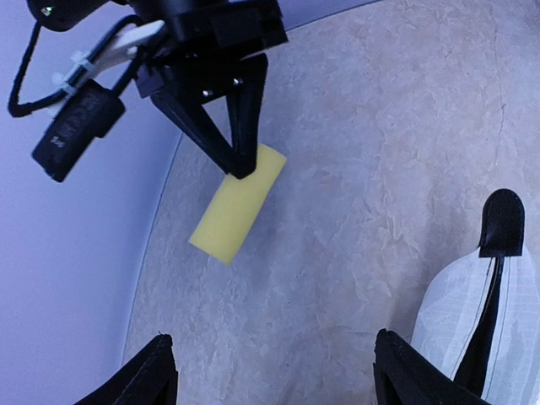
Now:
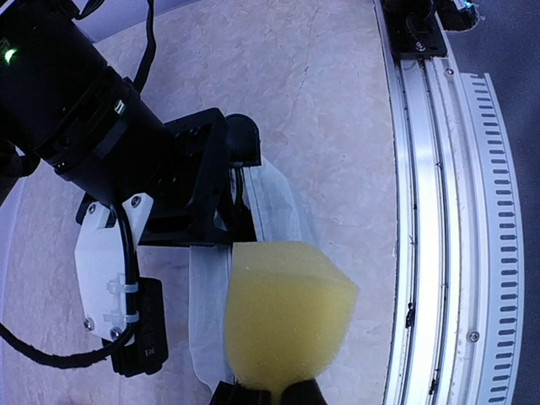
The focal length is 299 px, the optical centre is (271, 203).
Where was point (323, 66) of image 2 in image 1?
[520, 104]
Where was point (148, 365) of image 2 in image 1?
moved
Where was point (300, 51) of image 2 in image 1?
[491, 82]
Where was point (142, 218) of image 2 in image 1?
moved
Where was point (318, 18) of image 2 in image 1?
[500, 40]
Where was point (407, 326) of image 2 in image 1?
out of view
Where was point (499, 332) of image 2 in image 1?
out of view
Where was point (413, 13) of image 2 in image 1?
out of view
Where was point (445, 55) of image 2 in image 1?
out of view
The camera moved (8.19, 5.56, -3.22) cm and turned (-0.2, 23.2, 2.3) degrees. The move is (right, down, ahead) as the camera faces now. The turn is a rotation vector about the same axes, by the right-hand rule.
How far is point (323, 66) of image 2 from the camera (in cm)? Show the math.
In image 1: (520, 104)
Lens distortion: too large to triangulate
Depth by eye ≈ 33.4 cm
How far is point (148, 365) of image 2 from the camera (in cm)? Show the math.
In image 1: it moved, so can't triangulate
Depth by eye ≈ 13.5 cm
